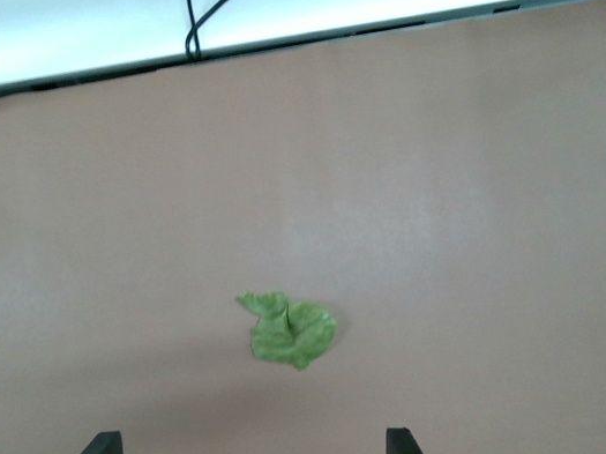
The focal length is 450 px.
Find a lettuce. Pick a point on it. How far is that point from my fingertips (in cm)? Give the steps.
Where the fingertips would meet: at (256, 436), depth ~ 16.4 cm
Lettuce: at (287, 329), depth ~ 59.7 cm
Forward = object depth - fingertip depth = 59.7 - 16.4 = 43.3 cm
Right of the fingertips ~ 1.4 cm
Down from the fingertips ~ 1.6 cm
Total distance = sqrt(forward**2 + right**2 + down**2) = sqrt(43.3**2 + 1.4**2 + 1.6**2) = 43.4 cm
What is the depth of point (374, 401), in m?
0.591
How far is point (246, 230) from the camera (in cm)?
60.5
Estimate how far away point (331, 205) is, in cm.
60.1
